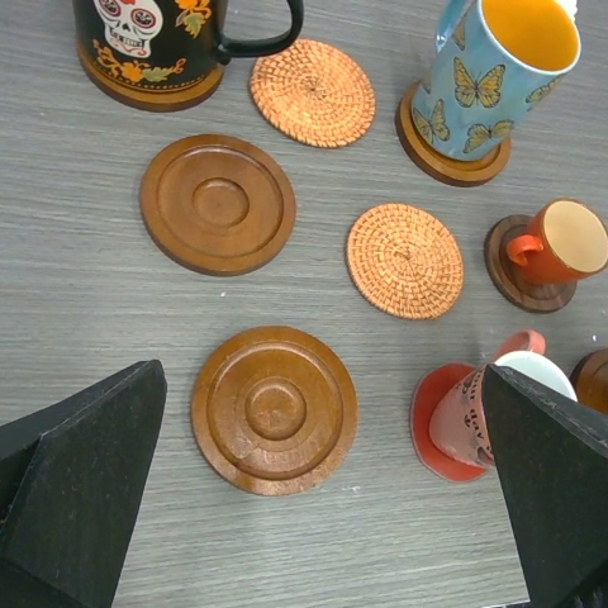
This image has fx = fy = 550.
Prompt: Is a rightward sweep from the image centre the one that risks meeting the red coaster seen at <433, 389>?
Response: yes

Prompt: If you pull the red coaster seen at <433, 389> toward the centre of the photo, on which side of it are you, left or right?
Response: left

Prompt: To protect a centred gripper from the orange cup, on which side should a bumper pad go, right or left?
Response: right

